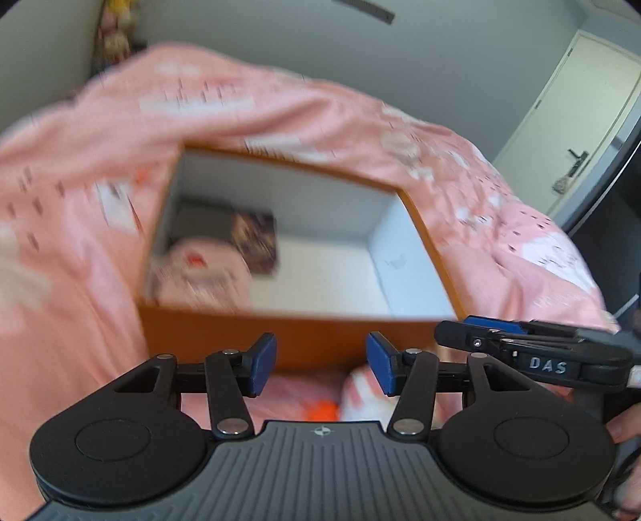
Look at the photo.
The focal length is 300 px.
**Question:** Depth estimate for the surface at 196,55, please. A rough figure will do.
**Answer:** 711 millimetres.

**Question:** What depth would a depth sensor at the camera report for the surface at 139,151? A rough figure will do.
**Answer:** 338 millimetres.

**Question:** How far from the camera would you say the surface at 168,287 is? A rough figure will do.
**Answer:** 234 millimetres.

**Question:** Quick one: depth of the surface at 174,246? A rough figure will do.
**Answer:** 283 millimetres.

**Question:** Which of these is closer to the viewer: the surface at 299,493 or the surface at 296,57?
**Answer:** The surface at 299,493.

